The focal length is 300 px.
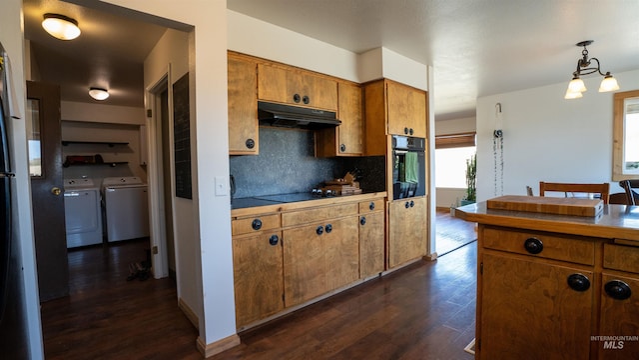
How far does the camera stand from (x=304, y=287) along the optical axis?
2355 millimetres

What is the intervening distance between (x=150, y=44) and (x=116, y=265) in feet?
8.56

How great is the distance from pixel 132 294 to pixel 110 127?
4107 millimetres

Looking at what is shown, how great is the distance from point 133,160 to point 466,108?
6733 millimetres

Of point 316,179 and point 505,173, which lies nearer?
point 316,179

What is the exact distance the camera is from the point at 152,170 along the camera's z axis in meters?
3.07

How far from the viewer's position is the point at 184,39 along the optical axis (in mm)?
2176

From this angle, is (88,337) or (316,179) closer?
(88,337)

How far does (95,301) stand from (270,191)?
1.80m

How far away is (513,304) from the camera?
1331mm

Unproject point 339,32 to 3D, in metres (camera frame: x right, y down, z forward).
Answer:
(0.18, -1.31, 2.63)

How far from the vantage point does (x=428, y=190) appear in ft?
11.8

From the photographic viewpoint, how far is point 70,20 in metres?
2.21

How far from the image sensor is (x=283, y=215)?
2207 millimetres

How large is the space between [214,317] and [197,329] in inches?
15.7

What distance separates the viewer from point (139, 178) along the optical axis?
17.7ft

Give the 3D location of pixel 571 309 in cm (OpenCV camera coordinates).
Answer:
(101, 52, 119)

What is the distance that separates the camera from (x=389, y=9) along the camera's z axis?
89.0 inches

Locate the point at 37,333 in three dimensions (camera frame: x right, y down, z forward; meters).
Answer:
(-1.31, 0.71, 1.38)

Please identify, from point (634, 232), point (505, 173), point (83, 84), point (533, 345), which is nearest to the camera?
point (634, 232)

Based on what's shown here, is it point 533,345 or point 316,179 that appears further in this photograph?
point 316,179

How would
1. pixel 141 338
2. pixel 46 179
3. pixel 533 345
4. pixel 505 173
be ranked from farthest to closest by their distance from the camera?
pixel 505 173, pixel 46 179, pixel 141 338, pixel 533 345

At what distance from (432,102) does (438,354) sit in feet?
9.15
